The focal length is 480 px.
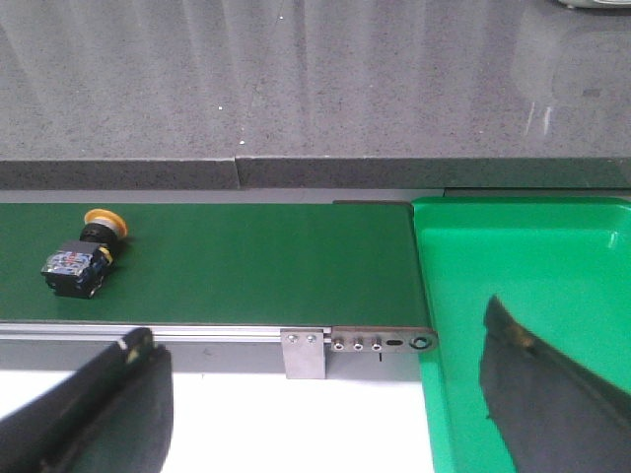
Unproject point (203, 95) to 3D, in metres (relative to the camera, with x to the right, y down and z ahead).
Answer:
(-0.137, -0.164, 0.614)

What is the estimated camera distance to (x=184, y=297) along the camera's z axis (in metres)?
0.40

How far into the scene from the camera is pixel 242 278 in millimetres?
411

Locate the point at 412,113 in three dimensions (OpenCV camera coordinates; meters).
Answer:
(0.116, -0.129, 0.562)

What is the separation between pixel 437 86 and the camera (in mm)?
613

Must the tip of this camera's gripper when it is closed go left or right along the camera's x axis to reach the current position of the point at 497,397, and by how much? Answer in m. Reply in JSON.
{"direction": "right", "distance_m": 0.037}

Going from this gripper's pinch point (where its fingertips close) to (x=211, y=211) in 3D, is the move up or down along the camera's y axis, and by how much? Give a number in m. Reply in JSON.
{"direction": "up", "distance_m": 0.045}

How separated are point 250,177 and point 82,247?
18.3 cm

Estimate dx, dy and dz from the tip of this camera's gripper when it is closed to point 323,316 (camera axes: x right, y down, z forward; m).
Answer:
(0.006, 0.039, 0.261)

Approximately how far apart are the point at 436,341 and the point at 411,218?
0.441 ft

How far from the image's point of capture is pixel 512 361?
98 millimetres

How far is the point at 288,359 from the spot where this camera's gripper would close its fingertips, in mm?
289

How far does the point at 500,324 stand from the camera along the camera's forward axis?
0.11 meters

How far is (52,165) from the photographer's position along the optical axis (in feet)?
1.69

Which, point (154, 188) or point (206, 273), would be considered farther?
point (154, 188)

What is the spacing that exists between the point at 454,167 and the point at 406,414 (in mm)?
247

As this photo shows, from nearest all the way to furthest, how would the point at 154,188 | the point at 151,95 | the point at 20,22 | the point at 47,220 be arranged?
the point at 47,220
the point at 154,188
the point at 151,95
the point at 20,22

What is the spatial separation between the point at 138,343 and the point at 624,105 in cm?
62.7

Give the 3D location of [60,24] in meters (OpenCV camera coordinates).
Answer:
(-0.424, -0.339, 0.825)

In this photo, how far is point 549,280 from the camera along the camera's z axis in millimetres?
488

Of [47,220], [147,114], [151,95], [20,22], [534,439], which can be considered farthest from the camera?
[20,22]

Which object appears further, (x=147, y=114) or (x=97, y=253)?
(x=147, y=114)

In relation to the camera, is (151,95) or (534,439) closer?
(534,439)

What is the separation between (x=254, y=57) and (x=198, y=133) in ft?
0.70

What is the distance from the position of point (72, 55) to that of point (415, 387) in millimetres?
664

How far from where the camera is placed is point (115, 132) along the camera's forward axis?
0.55 m

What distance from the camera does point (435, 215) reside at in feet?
1.76
